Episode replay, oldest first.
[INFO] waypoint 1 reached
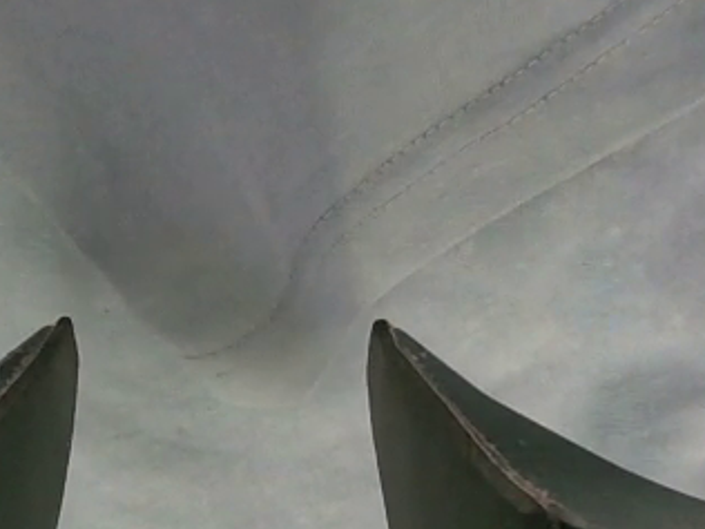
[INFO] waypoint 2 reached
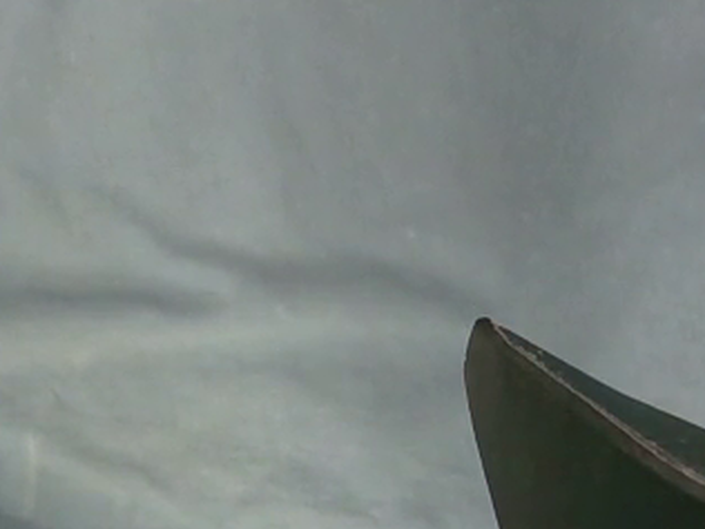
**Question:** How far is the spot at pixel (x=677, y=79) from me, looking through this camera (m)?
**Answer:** 0.265 meters.

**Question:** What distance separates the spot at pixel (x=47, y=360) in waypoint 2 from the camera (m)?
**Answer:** 0.325 meters.

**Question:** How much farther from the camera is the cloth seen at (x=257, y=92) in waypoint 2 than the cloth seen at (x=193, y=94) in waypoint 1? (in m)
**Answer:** 0.142 meters.

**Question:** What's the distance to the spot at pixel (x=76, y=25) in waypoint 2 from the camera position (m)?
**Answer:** 0.305 meters.

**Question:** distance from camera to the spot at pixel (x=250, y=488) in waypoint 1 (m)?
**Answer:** 0.188 meters.

